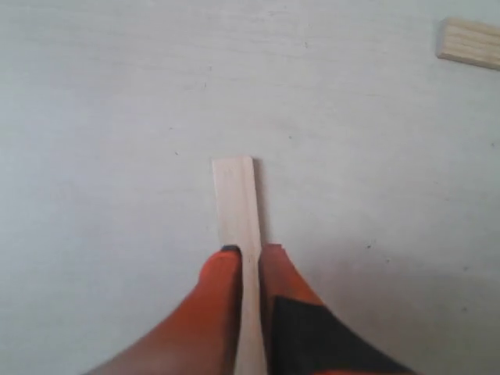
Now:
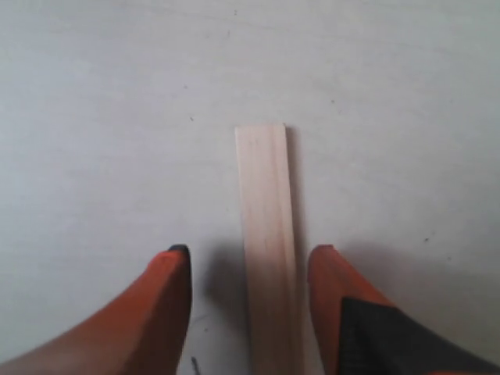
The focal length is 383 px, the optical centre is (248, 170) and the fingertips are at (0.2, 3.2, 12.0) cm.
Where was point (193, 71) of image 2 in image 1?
[175, 115]
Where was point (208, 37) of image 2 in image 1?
[188, 88]
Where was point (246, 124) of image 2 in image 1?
[220, 157]
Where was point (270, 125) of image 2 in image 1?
[240, 157]
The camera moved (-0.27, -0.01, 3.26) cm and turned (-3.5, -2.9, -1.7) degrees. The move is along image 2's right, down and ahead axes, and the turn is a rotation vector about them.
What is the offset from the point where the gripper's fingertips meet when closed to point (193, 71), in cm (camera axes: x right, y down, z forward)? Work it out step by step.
Match in image 1: (175, 115)
Lens distortion: small
Corrected for the turn = (175, 115) rotated by (3.5, 2.9, 1.7) degrees = (196, 90)
Shift in y = 90 - 71 = 19 px
Pixels from centre = 90 - 170 = -80 px
Depth = (focal length * move down - pixels from centre * move ahead) / shift = (383 * (-0.01) - (-80) * 3.26) / 19 = (-3.83 - (-260.8)) / 19 = 256.97 / 19 = 13.5 cm
Right of the camera = (x - centre x) * depth / focal length = (193 - 248) * 13.5 / 383 = -1.9 cm
Down from the camera = (y - centre y) * depth / focal length = (71 - 170) * 13.5 / 383 = -3.5 cm
From the fingertips = (right, down, depth) - fingertips = (-1.9, -3.5, 13.5) - (0.2, 3.2, 12.0) = (-2.1, -6.7, 1.5) cm
Would closing now pinch that exact spot? no
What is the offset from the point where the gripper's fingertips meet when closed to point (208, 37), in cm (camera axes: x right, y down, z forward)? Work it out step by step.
Match in image 1: (188, 88)
Lens distortion: small
Corrected for the turn = (188, 88) rotated by (3.5, 2.9, 1.7) degrees = (210, 62)
Shift in y = 62 - 37 = 25 px
Pixels from centre = 62 - 170 = -108 px
Depth = (focal length * move down - pixels from centre * move ahead) / shift = (383 * (-0.01) - (-108) * 3.26) / 25 = (-3.83 - (-352.08)) / 25 = 348.25 / 25 = 13.9 cm
Right of the camera = (x - centre x) * depth / focal length = (208 - 248) * 13.9 / 383 = -1.5 cm
Down from the camera = (y - centre y) * depth / focal length = (37 - 170) * 13.9 / 383 = -4.8 cm
From the fingertips = (right, down, depth) - fingertips = (-1.5, -4.8, 13.9) - (0.2, 3.2, 12.0) = (-1.7, -8.0, 1.9) cm
Would closing now pinch that exact spot? no
